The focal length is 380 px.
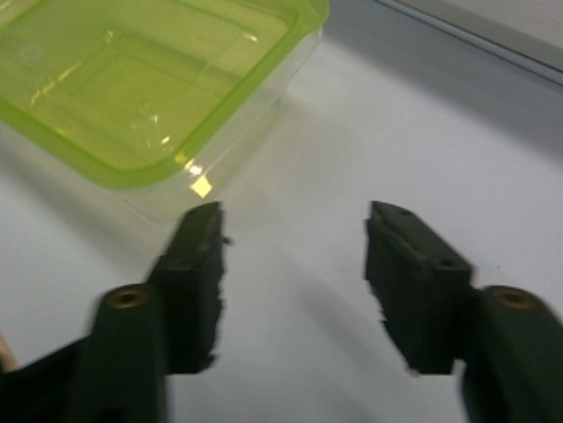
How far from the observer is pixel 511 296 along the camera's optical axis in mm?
70

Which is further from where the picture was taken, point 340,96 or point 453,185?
point 340,96

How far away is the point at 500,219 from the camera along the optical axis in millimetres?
154

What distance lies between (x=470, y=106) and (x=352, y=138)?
0.188 ft

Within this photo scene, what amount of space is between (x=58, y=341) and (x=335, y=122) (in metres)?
0.15

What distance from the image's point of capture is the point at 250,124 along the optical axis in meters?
0.19

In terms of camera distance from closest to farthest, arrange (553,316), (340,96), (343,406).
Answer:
1. (553,316)
2. (343,406)
3. (340,96)

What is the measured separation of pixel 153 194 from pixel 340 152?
0.287ft

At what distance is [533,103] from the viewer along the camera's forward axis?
179mm

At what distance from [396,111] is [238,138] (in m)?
0.08

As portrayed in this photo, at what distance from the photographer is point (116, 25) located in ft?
0.72

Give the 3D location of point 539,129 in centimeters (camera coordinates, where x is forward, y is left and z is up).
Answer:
(17.2, -11.3, 3.6)

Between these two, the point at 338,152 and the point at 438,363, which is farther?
the point at 338,152

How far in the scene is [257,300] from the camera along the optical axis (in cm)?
14.6

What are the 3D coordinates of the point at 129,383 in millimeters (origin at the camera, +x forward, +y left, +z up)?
(51, 21, -23)

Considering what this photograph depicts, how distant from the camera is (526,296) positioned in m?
0.07

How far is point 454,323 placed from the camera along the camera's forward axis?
0.240ft

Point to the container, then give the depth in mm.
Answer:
(118,80), 202 mm
